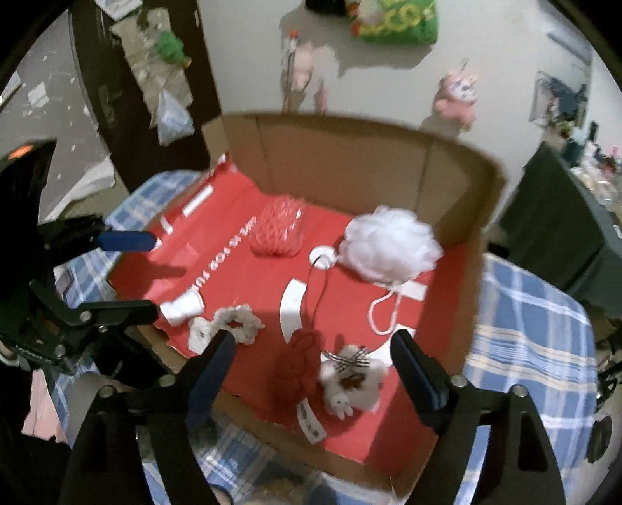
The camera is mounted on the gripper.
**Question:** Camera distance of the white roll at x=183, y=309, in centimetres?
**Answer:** ~22.4 centimetres

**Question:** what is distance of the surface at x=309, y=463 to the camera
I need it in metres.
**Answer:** ~0.120 metres

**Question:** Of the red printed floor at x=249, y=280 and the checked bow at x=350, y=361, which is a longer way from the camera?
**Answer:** the red printed floor

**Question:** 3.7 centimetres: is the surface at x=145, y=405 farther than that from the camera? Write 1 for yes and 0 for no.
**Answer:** 1

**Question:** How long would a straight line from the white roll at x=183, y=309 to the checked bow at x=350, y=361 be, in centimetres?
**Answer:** ~17.5 centimetres

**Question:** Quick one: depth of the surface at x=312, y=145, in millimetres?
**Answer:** ~252 millimetres

